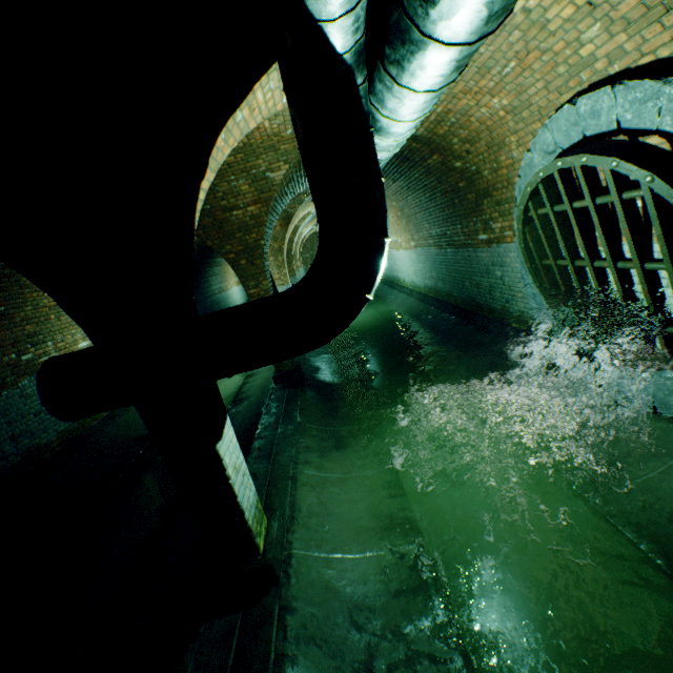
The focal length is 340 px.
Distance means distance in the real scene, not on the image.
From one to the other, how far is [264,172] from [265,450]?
15.0ft

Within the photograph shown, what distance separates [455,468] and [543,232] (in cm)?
324

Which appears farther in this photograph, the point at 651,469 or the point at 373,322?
the point at 373,322

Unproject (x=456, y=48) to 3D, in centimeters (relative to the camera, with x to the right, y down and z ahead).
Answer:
(61, -145, 170)

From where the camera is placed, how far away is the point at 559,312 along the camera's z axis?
477 cm

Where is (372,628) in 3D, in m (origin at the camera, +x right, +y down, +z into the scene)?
(0.29, 2.33, 2.69)

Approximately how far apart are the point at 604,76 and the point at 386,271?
48.1 feet

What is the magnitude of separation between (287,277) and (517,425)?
930 centimetres

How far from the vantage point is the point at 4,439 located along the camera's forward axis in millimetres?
5984

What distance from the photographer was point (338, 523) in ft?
12.2

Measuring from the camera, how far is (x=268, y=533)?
3234mm

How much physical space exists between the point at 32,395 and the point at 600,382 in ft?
32.1

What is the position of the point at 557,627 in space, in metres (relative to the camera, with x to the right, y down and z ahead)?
(1.67, 2.19, 2.53)

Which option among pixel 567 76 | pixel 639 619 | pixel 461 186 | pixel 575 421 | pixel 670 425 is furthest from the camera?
pixel 461 186

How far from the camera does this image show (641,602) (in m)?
2.54

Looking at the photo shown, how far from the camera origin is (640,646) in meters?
2.31

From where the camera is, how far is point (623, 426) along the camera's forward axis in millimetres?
3885

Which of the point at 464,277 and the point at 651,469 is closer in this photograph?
the point at 651,469

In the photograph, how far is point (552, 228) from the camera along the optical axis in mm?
4297

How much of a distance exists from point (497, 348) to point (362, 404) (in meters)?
2.93

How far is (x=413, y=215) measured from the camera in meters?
10.2

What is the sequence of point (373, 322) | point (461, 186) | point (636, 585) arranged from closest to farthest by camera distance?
1. point (636, 585)
2. point (461, 186)
3. point (373, 322)

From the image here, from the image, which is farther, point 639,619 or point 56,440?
point 56,440
